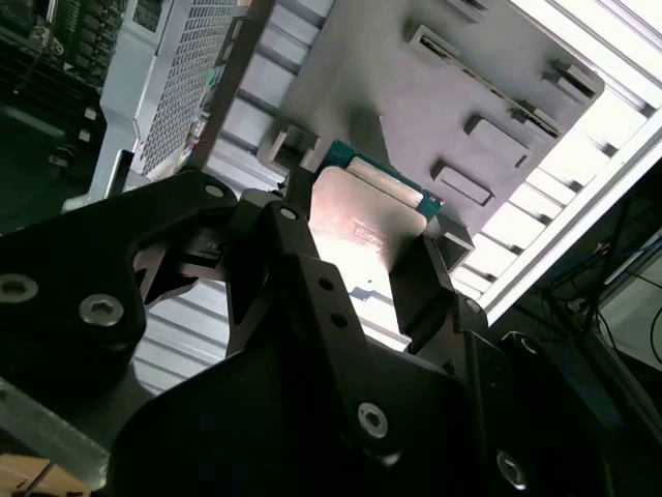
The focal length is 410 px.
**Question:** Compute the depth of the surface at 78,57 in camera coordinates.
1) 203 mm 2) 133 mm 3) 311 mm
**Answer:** 3) 311 mm

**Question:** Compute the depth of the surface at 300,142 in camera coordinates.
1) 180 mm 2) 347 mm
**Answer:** 2) 347 mm

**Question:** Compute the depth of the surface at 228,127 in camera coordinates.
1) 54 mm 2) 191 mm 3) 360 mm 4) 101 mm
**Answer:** 3) 360 mm

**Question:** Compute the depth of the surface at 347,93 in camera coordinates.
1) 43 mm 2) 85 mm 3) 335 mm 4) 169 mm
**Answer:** 3) 335 mm

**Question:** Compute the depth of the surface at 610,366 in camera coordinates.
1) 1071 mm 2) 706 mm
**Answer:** 1) 1071 mm

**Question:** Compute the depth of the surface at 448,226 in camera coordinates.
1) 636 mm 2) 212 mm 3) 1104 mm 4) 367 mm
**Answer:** 4) 367 mm

